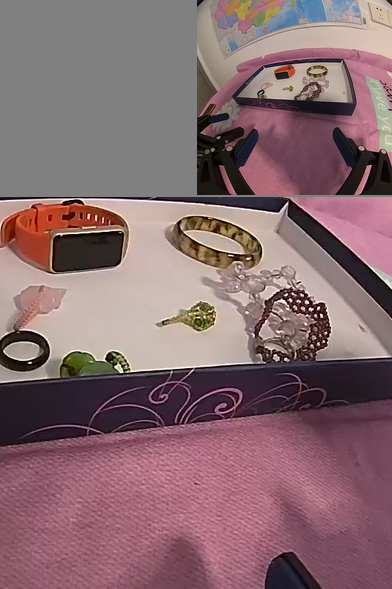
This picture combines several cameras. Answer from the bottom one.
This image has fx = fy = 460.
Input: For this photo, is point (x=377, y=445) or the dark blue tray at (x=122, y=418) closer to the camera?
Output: The dark blue tray at (x=122, y=418).
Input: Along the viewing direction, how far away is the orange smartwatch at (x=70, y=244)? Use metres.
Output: Around 0.222 m.
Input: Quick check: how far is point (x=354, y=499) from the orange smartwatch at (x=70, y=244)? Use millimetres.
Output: Around 182 mm.
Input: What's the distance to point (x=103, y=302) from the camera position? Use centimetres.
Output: Around 22.1 cm.
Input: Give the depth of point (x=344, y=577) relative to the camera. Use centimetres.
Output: Around 15.2 cm.
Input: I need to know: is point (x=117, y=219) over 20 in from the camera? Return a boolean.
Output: False
